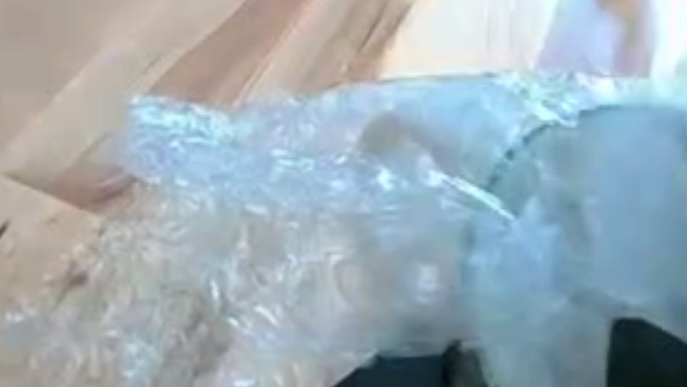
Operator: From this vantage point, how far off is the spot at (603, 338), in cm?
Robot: 10.6 cm
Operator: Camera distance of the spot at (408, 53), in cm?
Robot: 28.8 cm
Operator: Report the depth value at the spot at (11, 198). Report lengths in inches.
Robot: 8.9 in
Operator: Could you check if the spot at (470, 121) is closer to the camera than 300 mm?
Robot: yes
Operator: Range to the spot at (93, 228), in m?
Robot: 0.224 m
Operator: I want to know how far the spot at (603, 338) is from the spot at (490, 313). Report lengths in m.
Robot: 0.016 m
